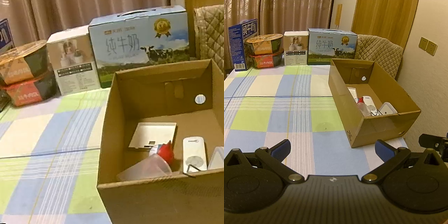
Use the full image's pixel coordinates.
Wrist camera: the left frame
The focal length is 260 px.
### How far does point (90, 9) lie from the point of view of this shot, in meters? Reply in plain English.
In this image, the depth of point (90, 9) is roughly 1.660 meters.

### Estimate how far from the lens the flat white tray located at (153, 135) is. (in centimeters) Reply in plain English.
The camera is separated from the flat white tray located at (153, 135) by 55.0 centimeters.

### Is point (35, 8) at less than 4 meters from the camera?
Yes.

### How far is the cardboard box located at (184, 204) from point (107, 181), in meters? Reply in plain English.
Measured point to point, the cardboard box located at (184, 204) and point (107, 181) are 0.105 meters apart.

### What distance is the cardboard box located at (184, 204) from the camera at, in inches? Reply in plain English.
The cardboard box located at (184, 204) is at a depth of 11.5 inches.

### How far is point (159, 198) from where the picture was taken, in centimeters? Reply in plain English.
The distance from the camera to point (159, 198) is 28.8 centimeters.

